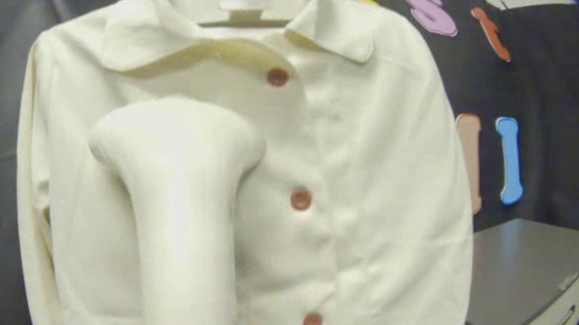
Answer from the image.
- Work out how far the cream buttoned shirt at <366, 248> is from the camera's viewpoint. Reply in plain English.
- From where the picture was taken, the cream buttoned shirt at <366, 248> is about 9.0 in away.
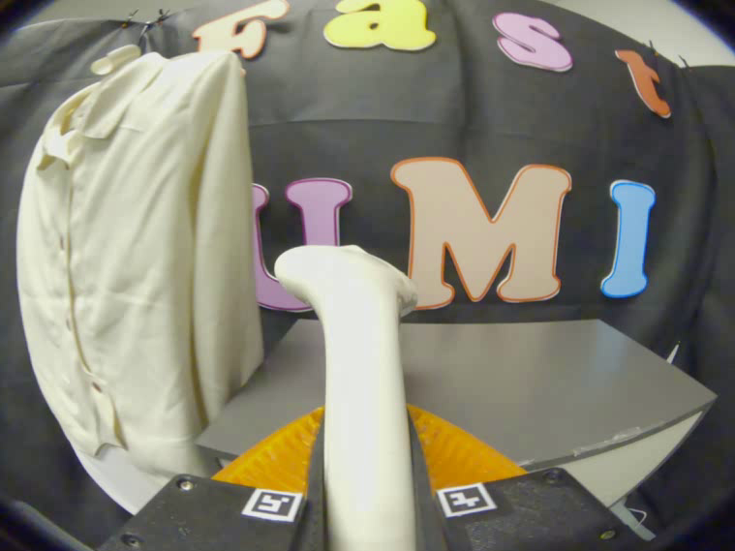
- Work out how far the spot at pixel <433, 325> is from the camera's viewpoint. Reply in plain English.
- From where the picture was taken, the spot at pixel <433, 325> is about 18.3 in away.
